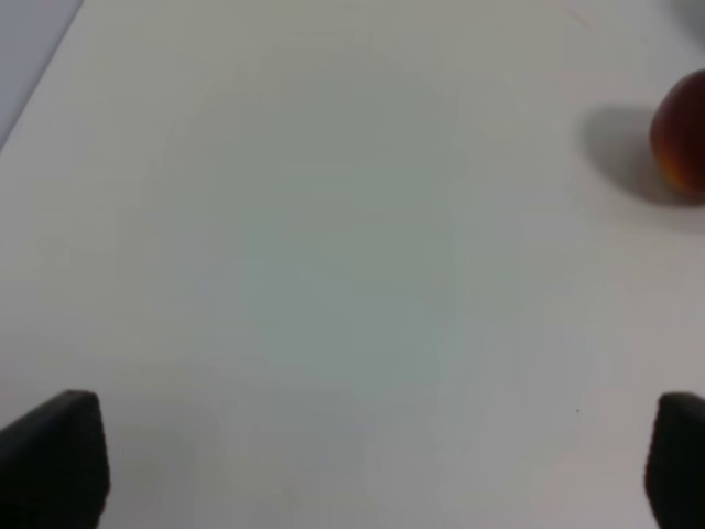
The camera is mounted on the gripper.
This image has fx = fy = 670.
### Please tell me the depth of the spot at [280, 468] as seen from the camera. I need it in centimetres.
Roughly 33.5 cm from the viewpoint.

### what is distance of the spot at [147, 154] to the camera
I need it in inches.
17.0 in from the camera.

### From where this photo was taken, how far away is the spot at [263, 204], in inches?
Depth: 16.3 in.

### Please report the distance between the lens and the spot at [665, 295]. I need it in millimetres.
Looks like 390 mm.

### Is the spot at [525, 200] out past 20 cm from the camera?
yes

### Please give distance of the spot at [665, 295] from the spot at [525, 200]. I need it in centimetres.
The distance is about 9.9 cm.

